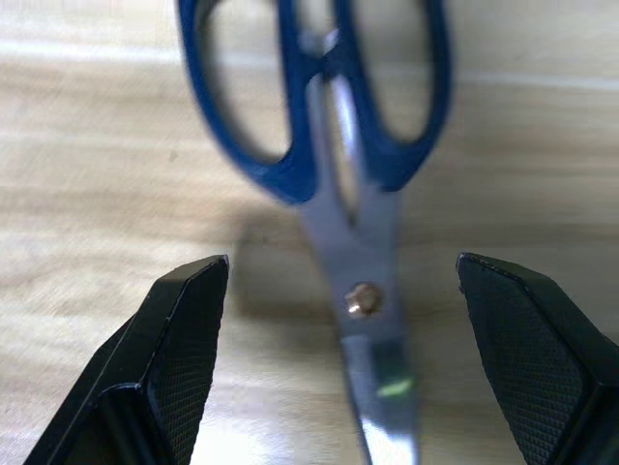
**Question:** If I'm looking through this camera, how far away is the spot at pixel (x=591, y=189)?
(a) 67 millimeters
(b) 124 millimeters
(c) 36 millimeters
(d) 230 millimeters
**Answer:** (b)

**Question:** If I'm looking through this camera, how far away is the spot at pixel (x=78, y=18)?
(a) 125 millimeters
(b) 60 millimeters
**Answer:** (a)

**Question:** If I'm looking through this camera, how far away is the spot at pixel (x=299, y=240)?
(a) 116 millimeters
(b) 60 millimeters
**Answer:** (a)

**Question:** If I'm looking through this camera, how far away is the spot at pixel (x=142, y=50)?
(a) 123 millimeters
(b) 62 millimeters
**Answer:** (a)

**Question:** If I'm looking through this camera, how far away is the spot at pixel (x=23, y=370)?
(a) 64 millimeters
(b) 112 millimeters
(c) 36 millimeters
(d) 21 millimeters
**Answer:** (b)

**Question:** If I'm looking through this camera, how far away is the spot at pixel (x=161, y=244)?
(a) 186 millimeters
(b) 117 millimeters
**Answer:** (b)

